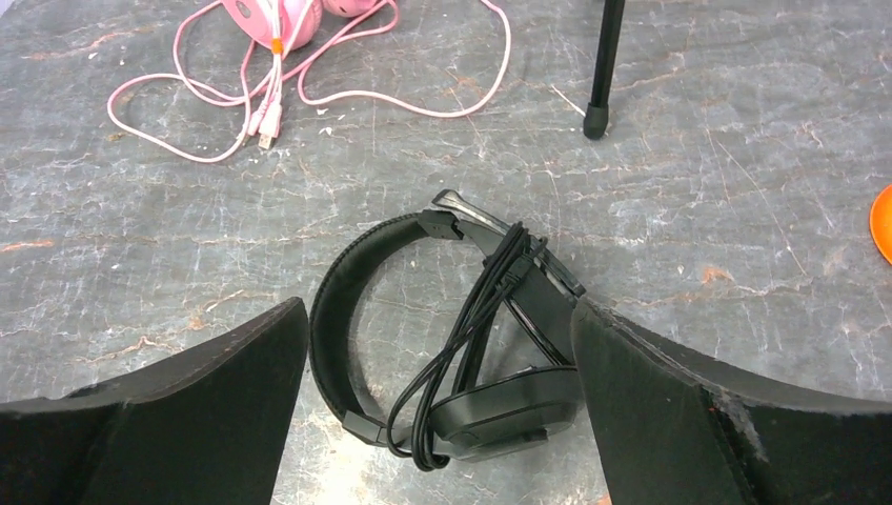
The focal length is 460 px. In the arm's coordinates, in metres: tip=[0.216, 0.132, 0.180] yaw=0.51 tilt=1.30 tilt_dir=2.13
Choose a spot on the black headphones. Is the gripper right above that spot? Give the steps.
Black headphones: pixel (497, 418)
Spot straight below the gripper: (479, 370)
Gap right in the picture ~ 0.012 m
Gap up in the picture ~ -0.030 m
Picture right, in the arm's axes = (cos(yaw), sin(yaw)) = (cos(0.51), sin(0.51)) = (0.873, 0.488)
Picture up, in the arm's axes = (-sin(yaw), cos(yaw)) = (-0.488, 0.873)
Move = gap right * picture right + gap up * picture up = 0.012 * (0.873, 0.488) + (-0.030) * (-0.488, 0.873) = (0.025, -0.020) m
Goal = tip + move = (0.216, 0.132) + (0.025, -0.020) = (0.241, 0.112) m
Length of the move = sqrt(0.025**2 + (-0.020)**2) = 0.032 m
Lined up (within 0.02 m)? 0.032 >= 0.02, so no
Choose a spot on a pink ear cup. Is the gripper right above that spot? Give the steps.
Pink ear cup: pixel (249, 23)
Spot straight below the gripper: (479, 370)
Gap right in the picture ~ -0.205 m
Gap up in the picture ~ 0.318 m
Picture right, in the arm's axes = (cos(yaw), sin(yaw)) = (cos(0.51), sin(0.51)) = (0.873, 0.488)
Picture up, in the arm's axes = (-sin(yaw), cos(yaw)) = (-0.488, 0.873)
Move = gap right * picture right + gap up * picture up = -0.205 * (0.873, 0.488) + 0.318 * (-0.488, 0.873) = (-0.334, 0.178) m
Goal = tip + move = (0.216, 0.132) + (-0.334, 0.178) = (-0.118, 0.310) m
Length of the move = sqrt((-0.334)**2 + 0.178**2) = 0.378 m
Lined up (within 0.02 m)? 0.378 >= 0.02, so no
